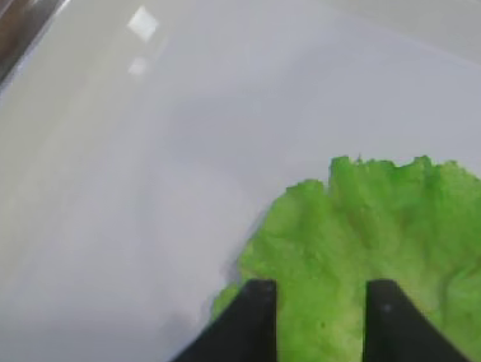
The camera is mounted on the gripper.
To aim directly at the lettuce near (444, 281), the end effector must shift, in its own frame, down.
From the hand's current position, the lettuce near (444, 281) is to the right.
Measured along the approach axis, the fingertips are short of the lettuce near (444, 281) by 7.5 cm.
